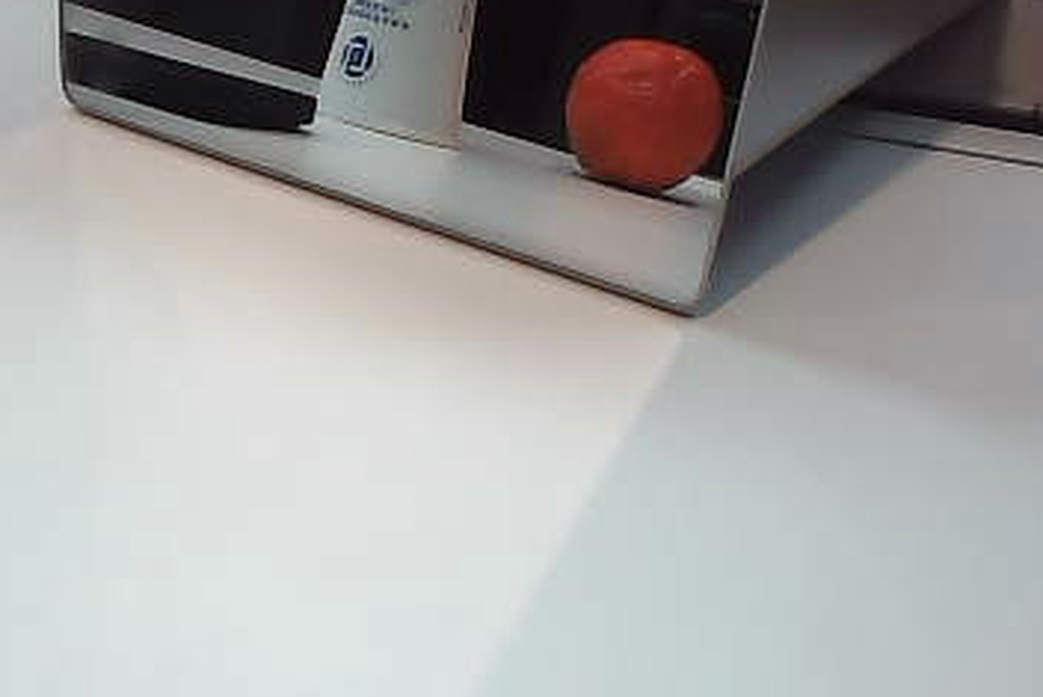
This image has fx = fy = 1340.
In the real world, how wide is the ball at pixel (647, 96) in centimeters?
3.4
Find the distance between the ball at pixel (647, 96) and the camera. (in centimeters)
28.3
